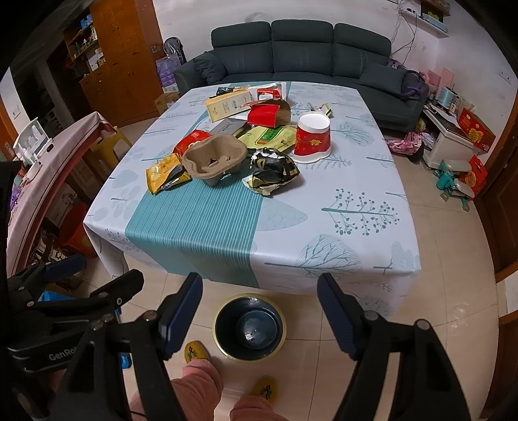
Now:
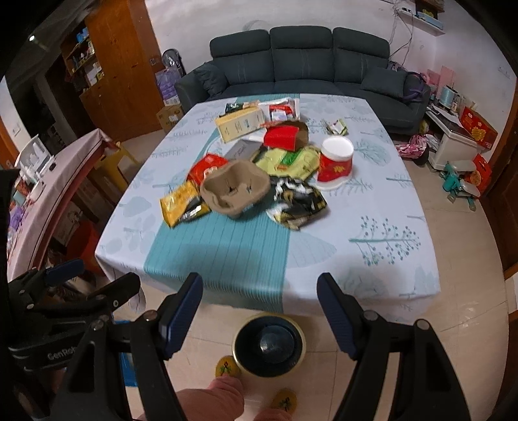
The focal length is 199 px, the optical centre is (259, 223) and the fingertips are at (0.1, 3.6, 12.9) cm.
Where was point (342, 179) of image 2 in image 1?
[319, 155]
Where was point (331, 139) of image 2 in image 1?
[309, 115]
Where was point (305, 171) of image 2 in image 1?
[283, 145]
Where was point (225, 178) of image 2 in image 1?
[206, 150]
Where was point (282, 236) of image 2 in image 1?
[255, 201]
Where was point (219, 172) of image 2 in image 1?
[201, 144]
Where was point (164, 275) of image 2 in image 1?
[143, 238]
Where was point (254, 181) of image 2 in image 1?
[233, 152]
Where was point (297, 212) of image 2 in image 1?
[268, 178]
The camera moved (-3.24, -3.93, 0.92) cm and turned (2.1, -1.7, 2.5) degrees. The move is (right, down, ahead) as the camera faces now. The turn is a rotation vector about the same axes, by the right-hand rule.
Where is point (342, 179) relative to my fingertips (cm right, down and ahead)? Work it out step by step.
Match in image 1: (319, 155)
Lens distortion: too large to triangulate
Estimated depth ≈ 31.7 cm
Right of the camera ≈ 14.3 cm
Down from the camera ≈ -7.5 cm
Offset = (right, down, depth) - fingertips = (14.3, -7.5, 31.7) - (0.1, 3.6, 12.9) = (14.2, -11.1, 18.8) cm
Is that point where the fingertips would close? no
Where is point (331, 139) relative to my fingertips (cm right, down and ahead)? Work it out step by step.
Match in image 1: (309, 115)
Lens distortion: too large to triangulate
Estimated depth ≈ 28.3 cm
Right of the camera ≈ 11.5 cm
Down from the camera ≈ -13.3 cm
Offset = (right, down, depth) - fingertips = (11.5, -13.3, 28.3) - (0.1, 3.6, 12.9) = (11.4, -16.9, 15.4) cm
Is that point where the fingertips would close? no
